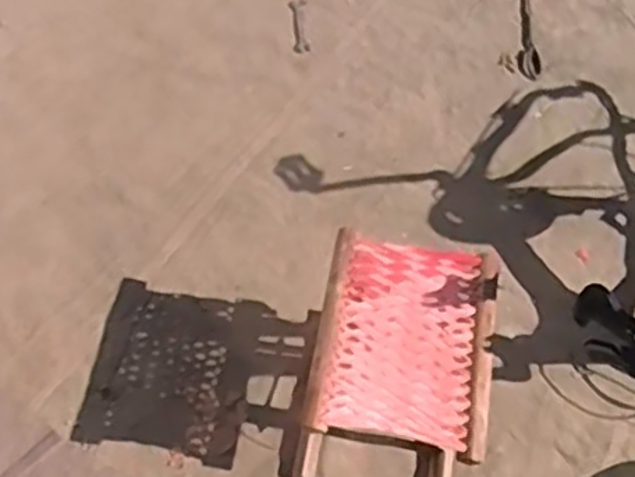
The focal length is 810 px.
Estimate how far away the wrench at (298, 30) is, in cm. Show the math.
Edge pixels: (296, 0), (301, 55)
True size parallel to the image plane ≈ 12.7 cm
Size in pixels = √((301 - 296)² + (55 - 0)²) = 55 px
Distance from the camera = focal length · true size / size in pixels = 810 · 12.7 / 55 = 187.0 cm
